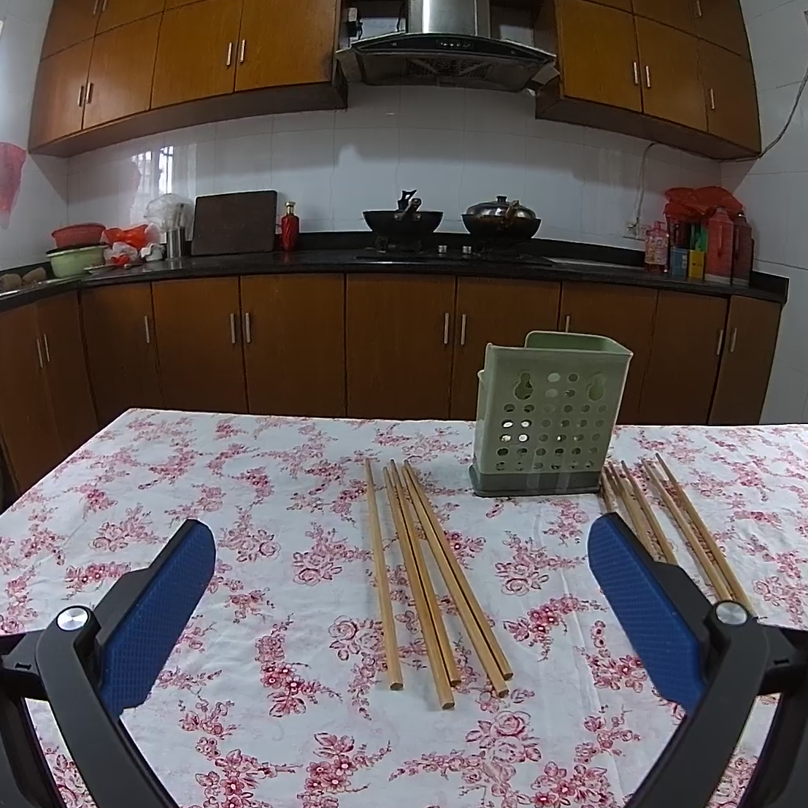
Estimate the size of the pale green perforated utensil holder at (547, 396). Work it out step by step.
Physical size ~ 14.9 cm
Edge pixels: (543, 494), (557, 332)
Apparent size = sqrt((557 - 543)**2 + (494 - 332)**2) = 163 px
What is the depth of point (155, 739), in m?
0.15
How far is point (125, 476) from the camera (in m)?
0.38
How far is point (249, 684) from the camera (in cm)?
19.6
